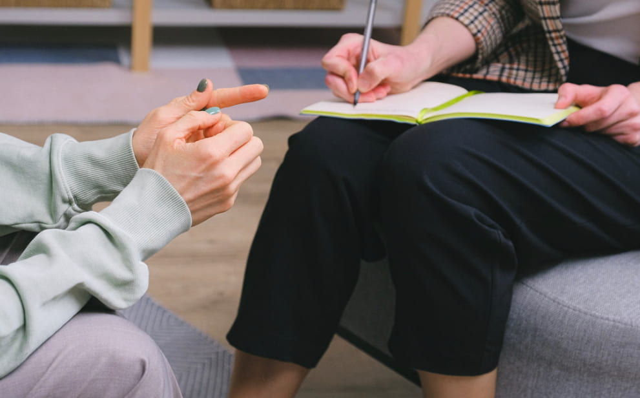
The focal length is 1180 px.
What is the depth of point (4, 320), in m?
0.87
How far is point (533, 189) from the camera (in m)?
1.12
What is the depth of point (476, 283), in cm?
110.2
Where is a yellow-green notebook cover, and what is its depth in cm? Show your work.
Position in the image: (449, 106)
Edges: (300, 112), (575, 106)
Size in pixels = √((575 − 300)² + (112 − 106)²) = 275 px
Real size ≈ 28.0 cm
Distance = focal length × real size ÷ size in pixels = 1180 × 28.0 ÷ 275 = 120.1 cm
